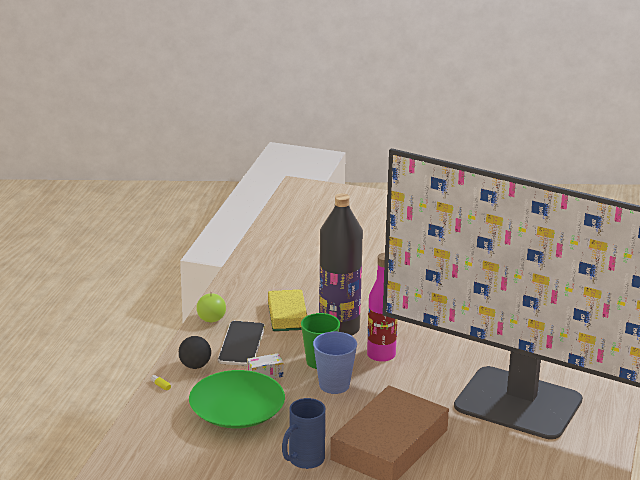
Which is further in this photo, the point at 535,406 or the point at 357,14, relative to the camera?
the point at 357,14

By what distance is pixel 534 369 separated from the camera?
2.816 metres

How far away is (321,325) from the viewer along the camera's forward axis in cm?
297.8

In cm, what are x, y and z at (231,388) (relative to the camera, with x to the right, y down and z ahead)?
(-17.5, 29.3, 287.6)

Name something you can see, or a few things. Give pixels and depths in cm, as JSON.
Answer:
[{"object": "ball", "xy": [194, 352], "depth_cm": 291.2}, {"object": "bottle", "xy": [341, 266], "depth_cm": 297.6}]

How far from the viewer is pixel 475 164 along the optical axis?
5434 millimetres

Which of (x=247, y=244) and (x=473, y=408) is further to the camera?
(x=247, y=244)

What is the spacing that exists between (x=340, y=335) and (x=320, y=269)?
0.588ft

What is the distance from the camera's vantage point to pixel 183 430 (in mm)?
2772

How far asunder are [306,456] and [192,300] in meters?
1.870

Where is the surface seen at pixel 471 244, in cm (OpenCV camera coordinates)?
(28.5, 0.8, 274.6)

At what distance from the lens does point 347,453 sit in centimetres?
266.5

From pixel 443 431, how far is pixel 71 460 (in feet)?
5.045

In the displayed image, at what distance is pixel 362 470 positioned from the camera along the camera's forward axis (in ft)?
8.731

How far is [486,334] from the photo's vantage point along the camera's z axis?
111.04 inches

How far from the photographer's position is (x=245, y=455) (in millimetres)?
2707

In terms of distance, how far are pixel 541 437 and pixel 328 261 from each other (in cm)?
56.4

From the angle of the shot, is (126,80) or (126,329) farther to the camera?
(126,80)
